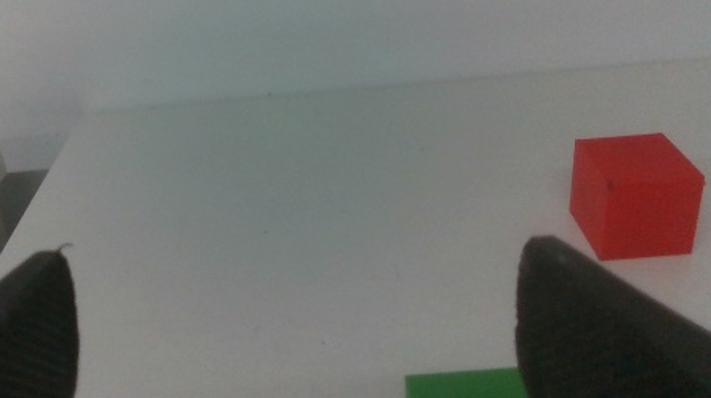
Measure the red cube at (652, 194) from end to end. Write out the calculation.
Real size ≈ 7.2 cm
Opposite edges: (571, 201), (702, 191)
Size in the image = √((702 - 571)² + (201 - 191)²) = 131 px
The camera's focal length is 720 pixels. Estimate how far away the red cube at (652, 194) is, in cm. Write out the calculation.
Depth = focal length · real size / size in the image = 720 · 7.2 / 131 = 39.6 cm
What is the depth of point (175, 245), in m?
0.468
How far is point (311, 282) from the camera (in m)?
0.423
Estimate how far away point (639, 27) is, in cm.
63.3
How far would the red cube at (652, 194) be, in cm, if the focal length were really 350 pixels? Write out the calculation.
Depth = focal length · real size / size in the image = 350 · 7.2 / 131 = 19.2 cm
